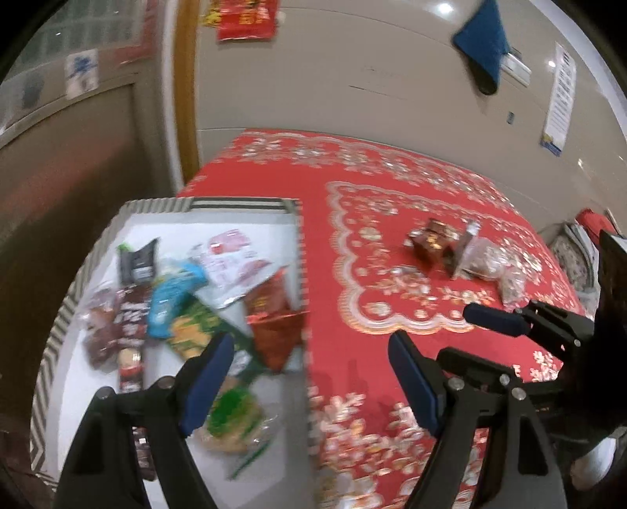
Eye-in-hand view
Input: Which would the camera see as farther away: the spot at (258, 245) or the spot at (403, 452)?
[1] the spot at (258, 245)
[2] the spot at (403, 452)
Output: 1
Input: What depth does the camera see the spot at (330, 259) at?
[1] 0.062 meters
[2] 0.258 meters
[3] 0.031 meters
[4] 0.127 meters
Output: 2
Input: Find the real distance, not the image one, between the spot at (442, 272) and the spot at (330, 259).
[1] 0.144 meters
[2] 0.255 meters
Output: 1
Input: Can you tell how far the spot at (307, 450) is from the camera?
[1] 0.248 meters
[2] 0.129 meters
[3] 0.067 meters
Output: 2
